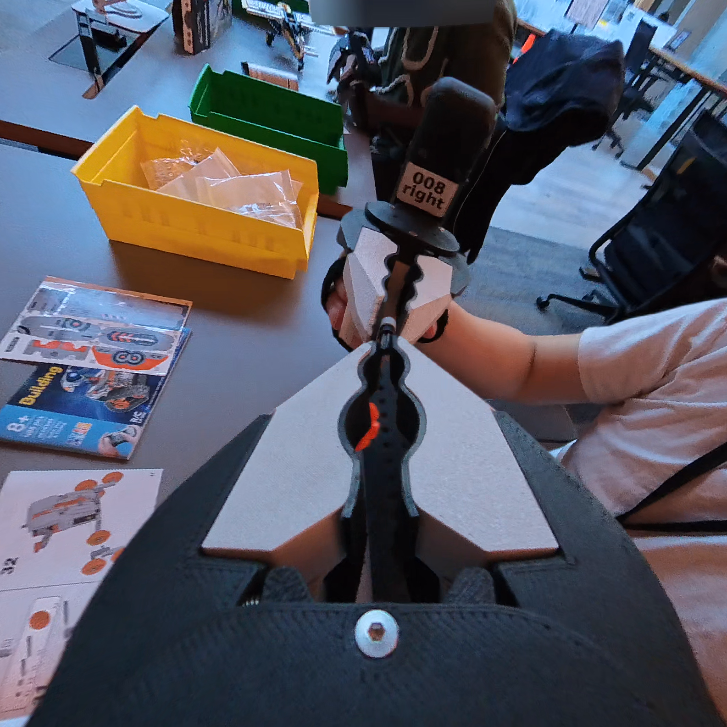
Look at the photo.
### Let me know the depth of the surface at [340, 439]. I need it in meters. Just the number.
0.087

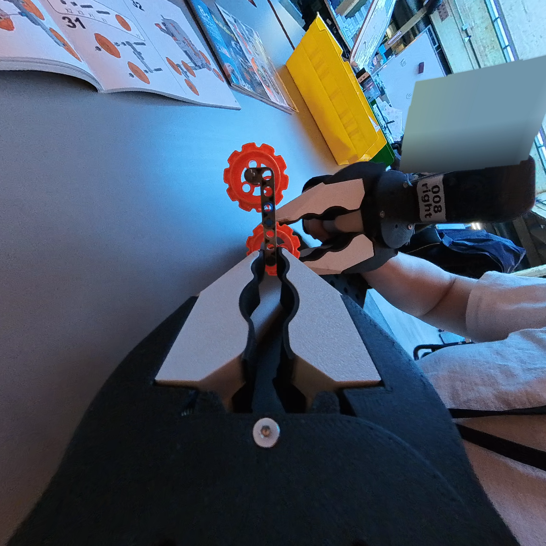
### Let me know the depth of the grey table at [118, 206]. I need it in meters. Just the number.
0.140

